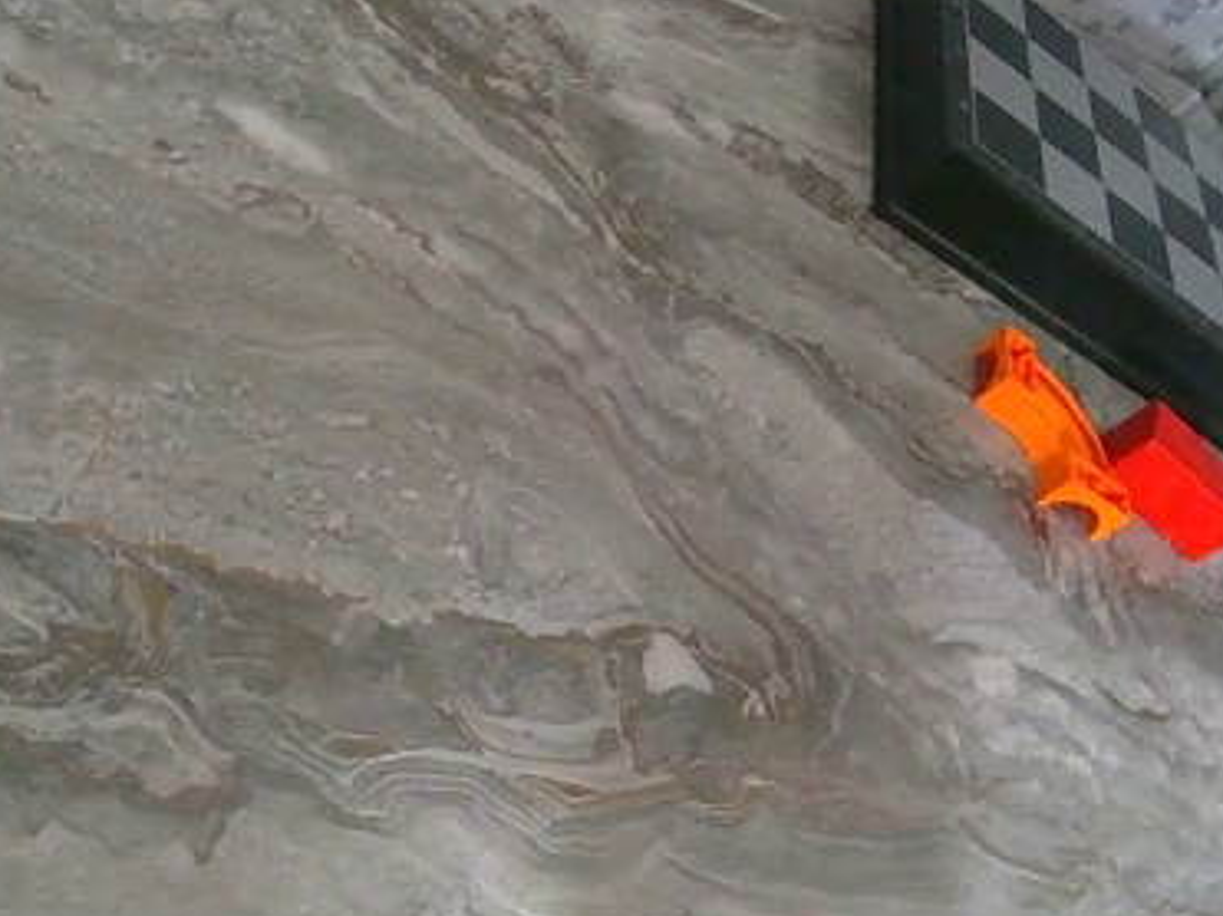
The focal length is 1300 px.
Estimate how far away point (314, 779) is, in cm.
27.0
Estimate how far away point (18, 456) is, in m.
0.266
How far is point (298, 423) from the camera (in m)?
0.310
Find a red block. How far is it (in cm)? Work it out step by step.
Pixel: (1188, 492)
Edge pixels: (1142, 518), (1212, 449)
Span in pixels = √((1212 - 1142)² + (518 - 449)²) = 98 px
Actual span ≈ 3.9 cm
Depth = focal length × actual span / span in pixels = 1300 × 3.9 / 98 = 51.7 cm
